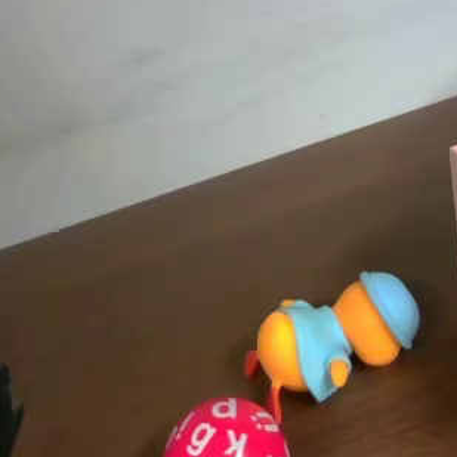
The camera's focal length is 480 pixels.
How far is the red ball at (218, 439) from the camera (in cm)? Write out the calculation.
Real size ≈ 5.4 cm
Edge pixels: (169, 439), (284, 439)
Size in pixels = 284 − 169 = 115 px
Distance = focal length × real size / size in pixels = 480 × 5.4 / 115 = 22.5 cm
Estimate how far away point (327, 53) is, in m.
0.575
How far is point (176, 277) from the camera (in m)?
0.453
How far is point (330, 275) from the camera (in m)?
0.387
